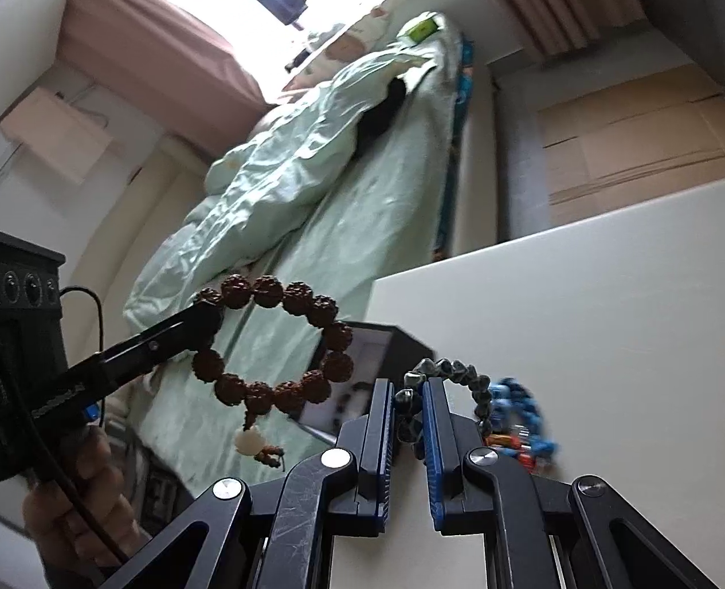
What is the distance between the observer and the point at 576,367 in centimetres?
21.1

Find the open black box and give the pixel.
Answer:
(368,358)

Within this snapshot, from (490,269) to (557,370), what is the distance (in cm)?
12.6

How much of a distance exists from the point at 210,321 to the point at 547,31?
1.56 metres

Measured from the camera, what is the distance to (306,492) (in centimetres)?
6.9

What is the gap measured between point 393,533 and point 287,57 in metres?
2.69

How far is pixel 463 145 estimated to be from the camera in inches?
31.44

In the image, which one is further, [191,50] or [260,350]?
[191,50]

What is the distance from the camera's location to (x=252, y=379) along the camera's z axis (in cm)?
56.4

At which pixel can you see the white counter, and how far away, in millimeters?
(658,307), 179 millimeters

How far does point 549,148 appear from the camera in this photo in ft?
3.06

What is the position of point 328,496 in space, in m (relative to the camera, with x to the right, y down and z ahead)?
(-0.009, 0.045, 0.070)

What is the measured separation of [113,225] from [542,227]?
94.44 inches

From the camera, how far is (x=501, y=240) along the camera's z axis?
36.01 inches

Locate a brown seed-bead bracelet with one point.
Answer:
[279, 344]

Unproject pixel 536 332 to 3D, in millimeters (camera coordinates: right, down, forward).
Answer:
(134, 30, 251)

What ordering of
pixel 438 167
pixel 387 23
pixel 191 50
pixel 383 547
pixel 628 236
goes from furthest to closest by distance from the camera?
1. pixel 191 50
2. pixel 387 23
3. pixel 438 167
4. pixel 383 547
5. pixel 628 236

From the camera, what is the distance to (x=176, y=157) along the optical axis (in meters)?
2.20

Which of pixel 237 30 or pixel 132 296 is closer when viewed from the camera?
pixel 132 296

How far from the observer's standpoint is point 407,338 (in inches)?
11.67

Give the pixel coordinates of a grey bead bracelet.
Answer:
[460, 373]
